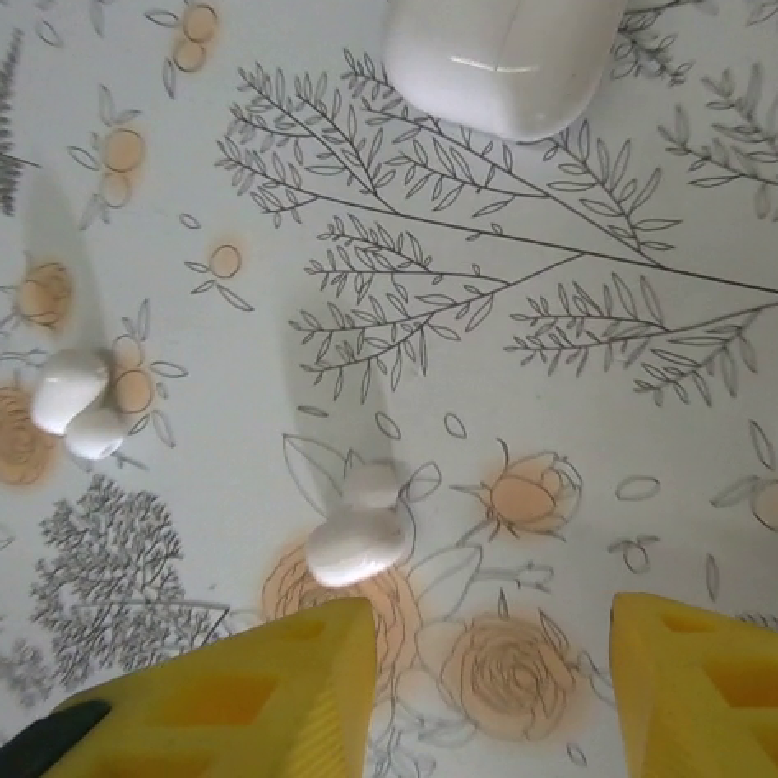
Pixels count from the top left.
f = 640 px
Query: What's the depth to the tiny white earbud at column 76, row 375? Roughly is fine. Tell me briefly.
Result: The distance between the lens and the tiny white earbud at column 76, row 375 is 6in.
